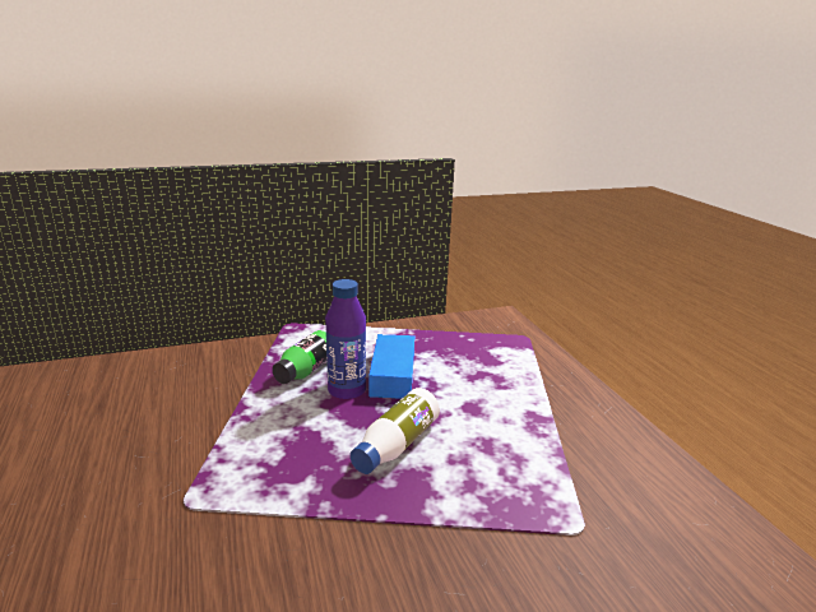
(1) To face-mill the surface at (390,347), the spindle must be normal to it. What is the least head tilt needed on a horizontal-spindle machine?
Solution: 90°.
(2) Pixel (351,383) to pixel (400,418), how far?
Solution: 121 mm.
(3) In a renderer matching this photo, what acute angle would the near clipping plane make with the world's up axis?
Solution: 24°.
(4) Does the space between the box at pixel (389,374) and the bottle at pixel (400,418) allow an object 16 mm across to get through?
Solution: Yes.
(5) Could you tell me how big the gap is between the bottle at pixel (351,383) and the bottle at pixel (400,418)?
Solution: 72 mm.
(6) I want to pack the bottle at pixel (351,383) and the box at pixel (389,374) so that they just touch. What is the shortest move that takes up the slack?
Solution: 6 mm.
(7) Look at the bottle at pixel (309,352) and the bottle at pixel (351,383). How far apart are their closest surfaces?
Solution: 24 mm.
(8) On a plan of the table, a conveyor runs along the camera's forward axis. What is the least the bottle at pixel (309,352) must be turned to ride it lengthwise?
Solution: 28°.
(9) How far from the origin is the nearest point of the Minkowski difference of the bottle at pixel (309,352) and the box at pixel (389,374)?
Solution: 55 mm.
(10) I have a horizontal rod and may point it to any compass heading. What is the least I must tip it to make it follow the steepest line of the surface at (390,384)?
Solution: 90°.
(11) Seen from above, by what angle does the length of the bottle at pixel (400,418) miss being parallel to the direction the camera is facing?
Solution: 32°.
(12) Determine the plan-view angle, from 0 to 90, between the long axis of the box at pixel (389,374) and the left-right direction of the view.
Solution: 87°.
